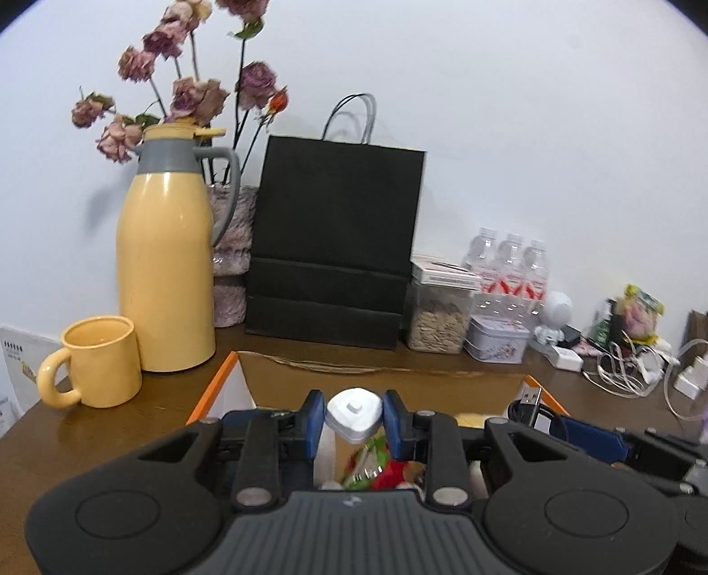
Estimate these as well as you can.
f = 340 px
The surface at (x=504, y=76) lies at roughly 54.2 cm from the camera.
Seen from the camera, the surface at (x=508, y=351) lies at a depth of 53.9 cm.
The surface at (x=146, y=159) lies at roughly 33.1 cm from the camera.
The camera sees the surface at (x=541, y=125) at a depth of 56.9 cm.
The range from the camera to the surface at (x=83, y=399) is 26.3 cm.
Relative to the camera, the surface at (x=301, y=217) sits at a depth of 50.3 cm.
